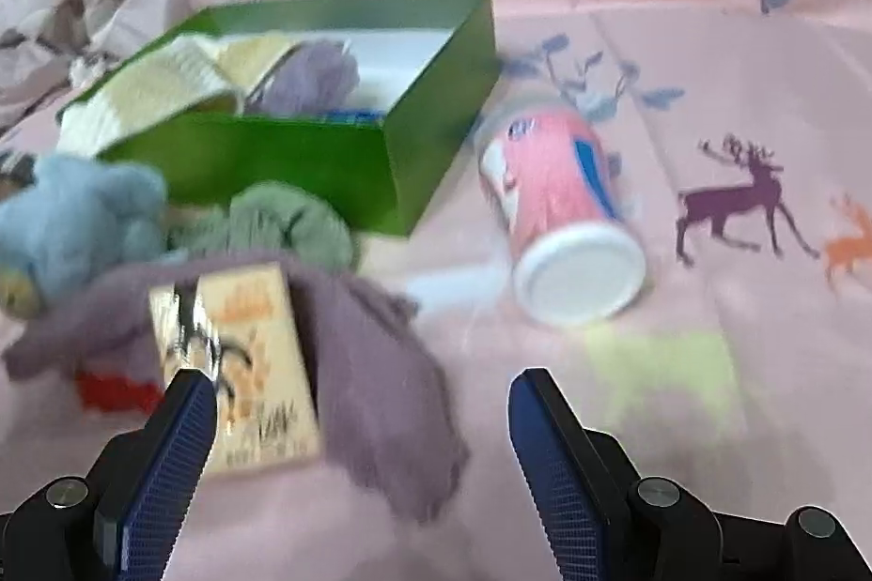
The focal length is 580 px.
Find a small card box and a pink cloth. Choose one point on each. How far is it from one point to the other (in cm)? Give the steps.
Small card box: pixel (240, 366), depth ~ 20.2 cm
Pink cloth: pixel (794, 383), depth ~ 18.0 cm
Difference across the image ~ 21.7 cm
Depth difference = 20.2 - 18.0 = 2.2 cm
Total distance = sqrt(difference across the image**2 + depth difference**2) = sqrt(21.7**2 + 2.2**2) = 21.8 cm
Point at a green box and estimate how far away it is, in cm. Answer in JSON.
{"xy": [277, 157], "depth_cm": 30.2}
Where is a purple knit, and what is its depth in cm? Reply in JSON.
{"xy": [380, 366], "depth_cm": 20.1}
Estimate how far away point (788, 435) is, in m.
0.164
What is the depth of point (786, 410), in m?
0.172
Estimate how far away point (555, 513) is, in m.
0.084
